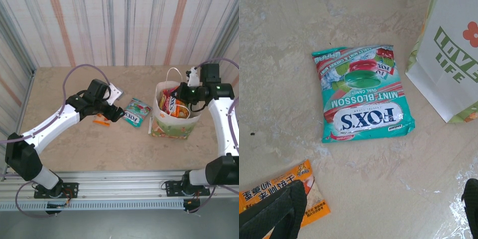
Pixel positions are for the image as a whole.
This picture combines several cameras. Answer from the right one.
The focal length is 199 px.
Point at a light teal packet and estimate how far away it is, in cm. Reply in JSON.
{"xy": [363, 96], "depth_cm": 27.8}
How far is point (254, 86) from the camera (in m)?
0.30
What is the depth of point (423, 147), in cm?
30.6
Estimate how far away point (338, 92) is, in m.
0.28
